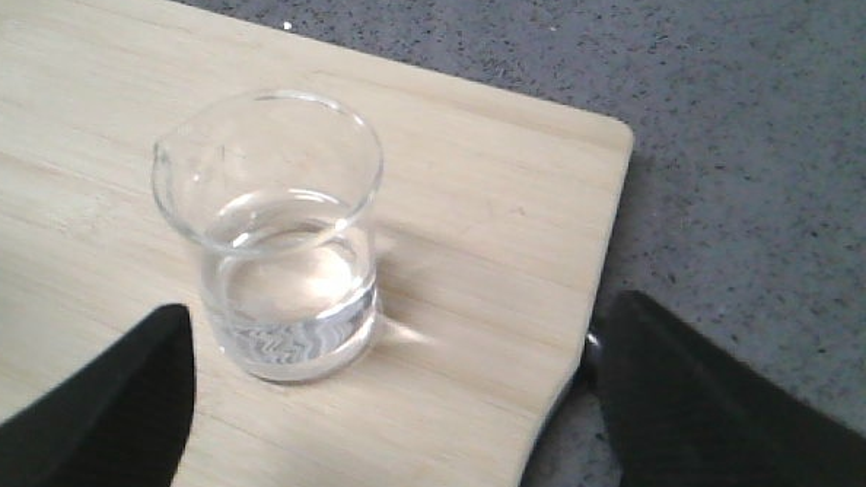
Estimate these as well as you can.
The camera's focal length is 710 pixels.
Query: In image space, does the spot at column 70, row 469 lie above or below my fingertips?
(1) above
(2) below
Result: (2)
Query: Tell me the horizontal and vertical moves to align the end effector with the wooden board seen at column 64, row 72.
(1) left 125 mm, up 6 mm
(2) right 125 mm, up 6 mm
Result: (1)
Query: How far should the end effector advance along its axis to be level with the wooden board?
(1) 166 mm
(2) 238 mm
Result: (1)
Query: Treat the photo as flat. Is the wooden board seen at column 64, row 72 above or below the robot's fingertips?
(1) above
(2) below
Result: (1)
